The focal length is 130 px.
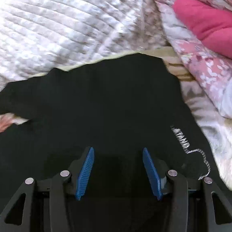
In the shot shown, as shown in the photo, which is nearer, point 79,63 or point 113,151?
point 113,151

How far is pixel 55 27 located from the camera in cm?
31.7

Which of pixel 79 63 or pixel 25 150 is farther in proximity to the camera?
pixel 79 63

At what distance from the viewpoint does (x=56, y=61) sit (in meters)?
0.39

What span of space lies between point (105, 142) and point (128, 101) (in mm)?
73

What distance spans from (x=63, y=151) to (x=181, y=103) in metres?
0.19

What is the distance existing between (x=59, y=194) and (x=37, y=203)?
0.063ft

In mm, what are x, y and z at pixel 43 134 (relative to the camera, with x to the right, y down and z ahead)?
(-121, 30, 181)

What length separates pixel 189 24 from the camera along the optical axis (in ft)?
0.68

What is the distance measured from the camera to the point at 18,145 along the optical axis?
175 millimetres

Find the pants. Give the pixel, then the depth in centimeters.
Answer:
(97, 103), 20.3 centimeters

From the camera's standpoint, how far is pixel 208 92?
192 millimetres

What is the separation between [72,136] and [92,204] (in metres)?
0.10

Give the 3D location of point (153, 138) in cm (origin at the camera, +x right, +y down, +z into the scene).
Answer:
(4.4, 2.6, 13.9)

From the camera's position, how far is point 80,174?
0.253 feet

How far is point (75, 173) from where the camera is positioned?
7.8cm

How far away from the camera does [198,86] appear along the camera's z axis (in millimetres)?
222

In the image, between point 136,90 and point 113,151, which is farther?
point 136,90
